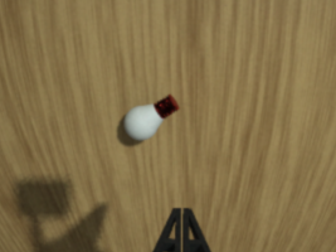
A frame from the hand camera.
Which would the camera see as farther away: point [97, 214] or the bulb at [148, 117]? point [97, 214]
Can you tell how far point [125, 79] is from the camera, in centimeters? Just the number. 24.2
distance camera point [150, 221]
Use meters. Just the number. 0.325
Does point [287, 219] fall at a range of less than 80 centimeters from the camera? Yes.
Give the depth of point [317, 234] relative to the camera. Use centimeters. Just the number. 35.6
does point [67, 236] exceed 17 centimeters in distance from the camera Yes.
